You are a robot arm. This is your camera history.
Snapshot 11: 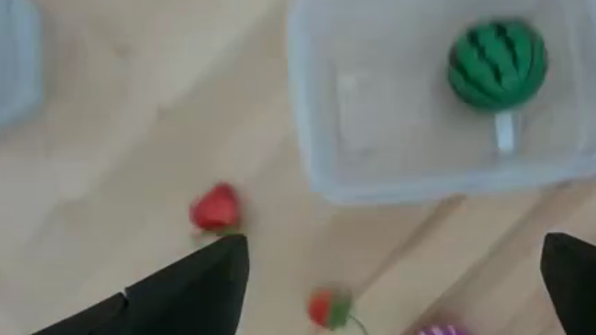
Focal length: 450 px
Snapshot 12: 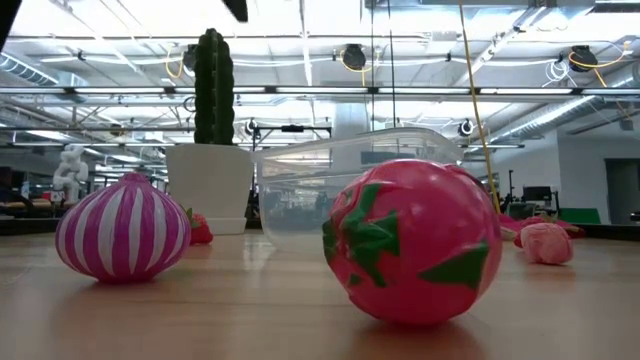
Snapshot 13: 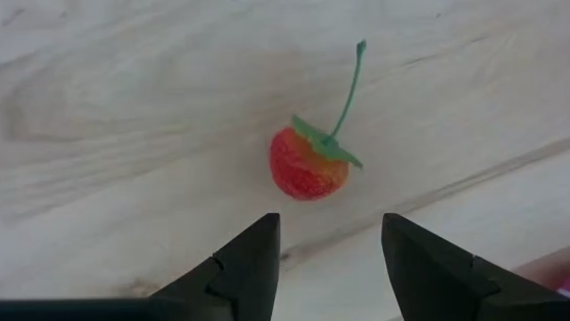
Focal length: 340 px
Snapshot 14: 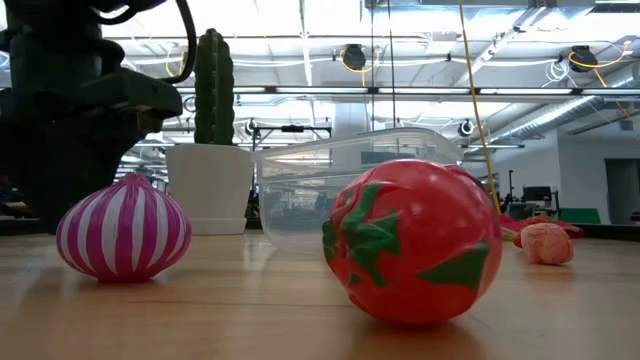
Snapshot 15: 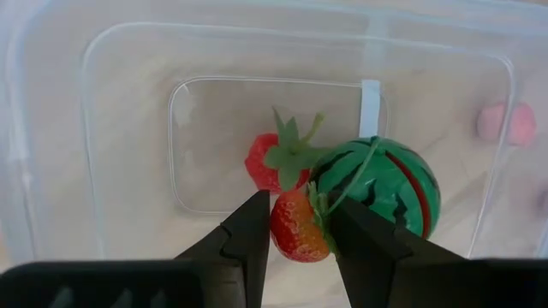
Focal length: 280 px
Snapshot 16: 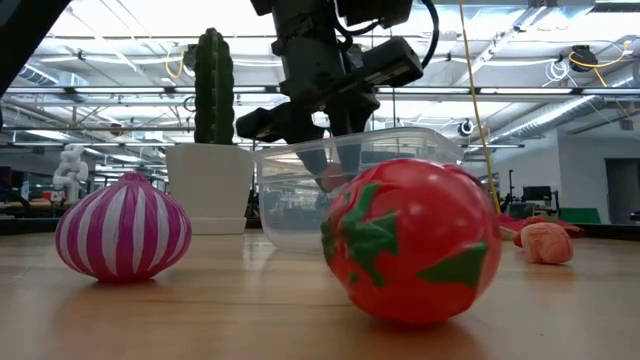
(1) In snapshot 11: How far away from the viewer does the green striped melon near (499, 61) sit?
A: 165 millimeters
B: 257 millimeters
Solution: B
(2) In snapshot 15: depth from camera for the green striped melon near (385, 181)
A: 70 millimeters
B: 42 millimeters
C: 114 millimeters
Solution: C
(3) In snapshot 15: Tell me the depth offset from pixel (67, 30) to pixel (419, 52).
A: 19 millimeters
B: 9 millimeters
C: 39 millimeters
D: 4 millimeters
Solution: C
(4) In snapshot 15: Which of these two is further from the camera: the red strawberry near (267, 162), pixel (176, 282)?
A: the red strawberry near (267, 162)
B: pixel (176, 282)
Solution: A
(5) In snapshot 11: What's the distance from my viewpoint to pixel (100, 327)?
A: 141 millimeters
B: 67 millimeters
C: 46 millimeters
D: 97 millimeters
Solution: B
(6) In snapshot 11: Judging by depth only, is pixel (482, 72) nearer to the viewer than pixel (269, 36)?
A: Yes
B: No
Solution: A
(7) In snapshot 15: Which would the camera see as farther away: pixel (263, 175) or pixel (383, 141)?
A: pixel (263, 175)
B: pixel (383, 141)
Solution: A
